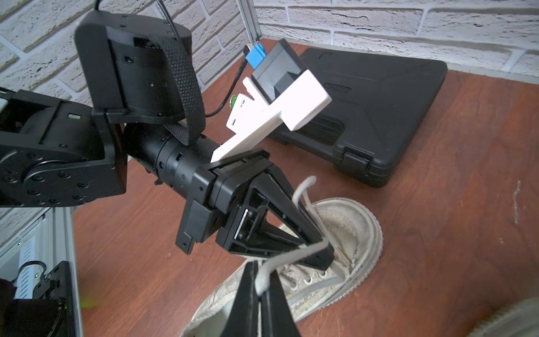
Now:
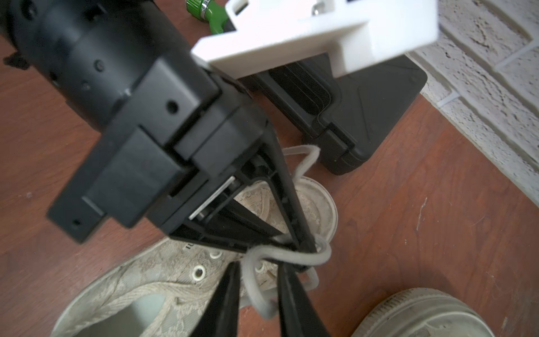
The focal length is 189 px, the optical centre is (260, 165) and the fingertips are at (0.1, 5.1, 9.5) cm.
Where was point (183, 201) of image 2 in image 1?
[228, 229]
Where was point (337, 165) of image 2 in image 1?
[371, 178]
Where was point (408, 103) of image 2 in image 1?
[429, 97]
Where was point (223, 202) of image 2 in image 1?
[252, 226]
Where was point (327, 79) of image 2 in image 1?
[335, 113]
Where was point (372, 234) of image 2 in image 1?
[445, 239]
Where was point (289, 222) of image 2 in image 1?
[296, 231]
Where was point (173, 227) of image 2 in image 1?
[228, 245]
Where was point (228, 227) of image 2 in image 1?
[263, 242]
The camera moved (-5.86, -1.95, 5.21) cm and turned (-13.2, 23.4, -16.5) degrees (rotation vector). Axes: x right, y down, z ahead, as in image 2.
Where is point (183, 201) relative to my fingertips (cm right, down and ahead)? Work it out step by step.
Same point in image 1: (228, 229)
Lens distortion: small
Corrected for the turn = (228, 229) rotated by (13.2, -23.4, 16.5) degrees = (128, 165)
Shift in x = 128 - 183 = -55 px
Pixels from centre = 128 - 260 = -132 px
Depth = (focal length × move right - pixels from centre × move ahead) / shift = (189 × (-5.86) - (-132) × 5.21) / (-55) = (-1107.54 - (-687.72)) / (-55) = -419.82 / (-55) = 7.6 cm
Right of the camera = (x - centre x) × depth / focal length = (183 - 260) × 7.6 / 189 = -3.1 cm
Down from the camera = (y - centre y) × depth / focal length = (201 - 165) × 7.6 / 189 = 1.4 cm
From the fingertips = (right, down, depth) - fingertips = (-3.1, 1.4, 7.6) - (0.1, 5.1, 9.5) = (-3.2, -3.7, -1.9) cm
If I closed now, would that point be between the fingertips? no
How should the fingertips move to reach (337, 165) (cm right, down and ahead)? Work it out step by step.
Same point in image 1: (371, 178)
Lens distortion: small
Corrected for the turn = (371, 178) rotated by (13.2, -23.4, 16.5) degrees = (283, 152)
Shift in x = 283 - 337 = -54 px
Pixels from centre = 283 - 260 = 23 px
Depth = (focal length × move right - pixels from centre × move ahead) / shift = (189 × (-5.86) - 23 × 5.21) / (-54) = (-1107.54 - 119.83) / (-54) = -1227.37 / (-54) = 22.7 cm
Right of the camera = (x - centre x) × depth / focal length = (337 - 260) × 22.7 / 189 = 9.2 cm
Down from the camera = (y - centre y) × depth / focal length = (165 - 165) × 22.7 / 189 = 0.0 cm
From the fingertips = (right, down, depth) - fingertips = (9.2, 0.0, 22.7) - (0.1, 5.1, 9.5) = (9.1, -5.1, 13.2) cm
If I closed now, would that point be between the fingertips? no
